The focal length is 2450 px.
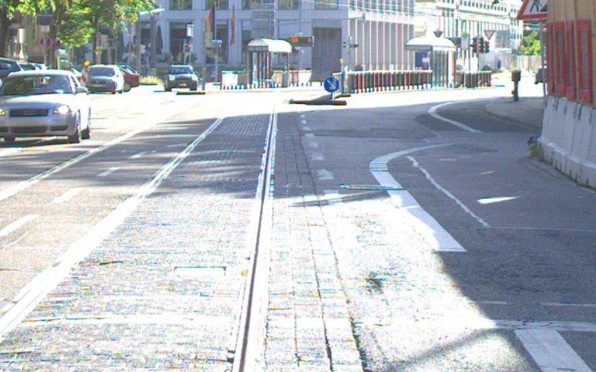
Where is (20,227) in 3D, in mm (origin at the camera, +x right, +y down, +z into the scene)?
(-2441, 365, 21549)

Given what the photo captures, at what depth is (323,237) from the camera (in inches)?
804

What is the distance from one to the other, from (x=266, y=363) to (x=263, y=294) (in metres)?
3.52

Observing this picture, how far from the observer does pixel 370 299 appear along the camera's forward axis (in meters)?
15.3

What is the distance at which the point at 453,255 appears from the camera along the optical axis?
742 inches

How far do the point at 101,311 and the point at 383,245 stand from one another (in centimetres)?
570

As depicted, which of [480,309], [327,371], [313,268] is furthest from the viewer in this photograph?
[313,268]

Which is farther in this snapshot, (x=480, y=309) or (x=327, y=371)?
(x=480, y=309)

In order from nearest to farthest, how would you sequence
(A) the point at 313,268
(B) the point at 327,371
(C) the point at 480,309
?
(B) the point at 327,371 → (C) the point at 480,309 → (A) the point at 313,268

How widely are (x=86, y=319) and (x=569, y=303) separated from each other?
3263mm

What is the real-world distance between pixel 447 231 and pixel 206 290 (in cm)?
586

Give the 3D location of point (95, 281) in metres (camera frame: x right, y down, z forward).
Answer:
(-1.38, 0.64, 16.65)

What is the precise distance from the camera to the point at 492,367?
12141 mm

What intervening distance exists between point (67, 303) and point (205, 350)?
258 cm

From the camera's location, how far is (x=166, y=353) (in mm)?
12478

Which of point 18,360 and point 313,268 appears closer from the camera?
point 18,360

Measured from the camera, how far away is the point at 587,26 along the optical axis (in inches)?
1417

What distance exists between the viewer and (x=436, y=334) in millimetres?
13469

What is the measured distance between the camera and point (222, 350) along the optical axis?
1262 cm

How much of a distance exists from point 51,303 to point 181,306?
2.70 ft

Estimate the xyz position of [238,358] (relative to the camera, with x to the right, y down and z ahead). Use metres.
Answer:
(-0.30, 0.87, 12.38)

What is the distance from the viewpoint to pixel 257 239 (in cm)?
2012
